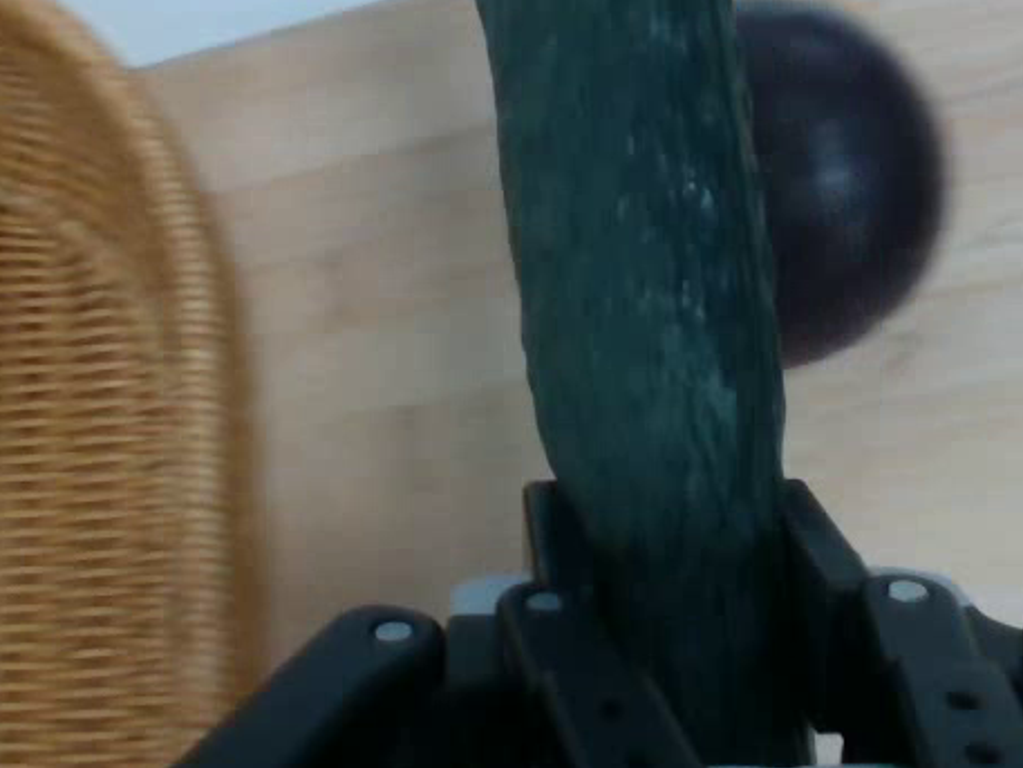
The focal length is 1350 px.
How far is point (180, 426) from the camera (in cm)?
35.7
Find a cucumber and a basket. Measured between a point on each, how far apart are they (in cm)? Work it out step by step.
Cucumber: at (641, 249), depth ≈ 16.6 cm
Basket: at (34, 578), depth ≈ 36.4 cm
Offset in the image plane ≈ 15.0 cm
Depth offset = 36.4 - 16.6 = 19.8 cm
Distance = √(offset in the image plane² + depth offset²) = √(15.0² + 19.8²) = 24.8 cm
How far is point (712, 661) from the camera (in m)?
0.170
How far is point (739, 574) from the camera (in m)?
0.170
